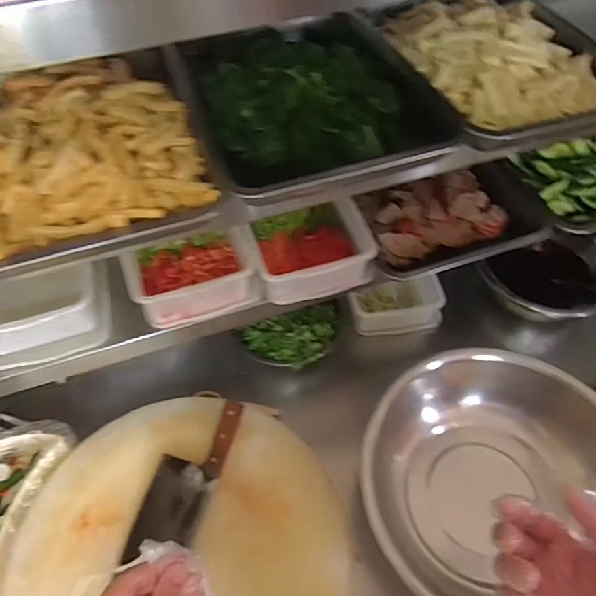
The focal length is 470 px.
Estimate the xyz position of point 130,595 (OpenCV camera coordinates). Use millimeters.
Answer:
(-142, 252, 392)

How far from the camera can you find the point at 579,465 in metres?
0.72

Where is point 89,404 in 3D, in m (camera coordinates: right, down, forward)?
(-0.404, 0.205, 0.898)

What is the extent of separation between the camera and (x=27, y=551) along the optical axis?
65.1 centimetres

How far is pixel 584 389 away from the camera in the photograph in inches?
27.99

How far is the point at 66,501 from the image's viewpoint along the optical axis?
69.3 cm

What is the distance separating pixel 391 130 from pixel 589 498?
411mm

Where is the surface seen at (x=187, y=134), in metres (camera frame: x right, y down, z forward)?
(-0.130, -0.192, 0.551)

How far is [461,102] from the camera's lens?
23.32 inches

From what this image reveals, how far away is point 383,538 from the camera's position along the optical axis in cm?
61.7

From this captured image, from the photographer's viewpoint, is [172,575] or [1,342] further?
[1,342]

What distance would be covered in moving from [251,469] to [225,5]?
2.846 ft

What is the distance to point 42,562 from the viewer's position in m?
0.64

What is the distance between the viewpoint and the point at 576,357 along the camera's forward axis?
948 millimetres

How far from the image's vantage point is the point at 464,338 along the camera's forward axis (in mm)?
1070

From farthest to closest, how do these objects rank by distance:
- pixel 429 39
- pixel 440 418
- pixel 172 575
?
pixel 440 418
pixel 429 39
pixel 172 575

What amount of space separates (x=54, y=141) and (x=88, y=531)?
536 millimetres

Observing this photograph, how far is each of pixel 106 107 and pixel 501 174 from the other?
63.2cm

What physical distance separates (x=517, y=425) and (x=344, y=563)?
332 mm

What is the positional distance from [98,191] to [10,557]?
21.16 inches

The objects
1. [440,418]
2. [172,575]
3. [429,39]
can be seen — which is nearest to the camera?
[172,575]

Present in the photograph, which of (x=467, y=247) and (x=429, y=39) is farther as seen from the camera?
(x=467, y=247)
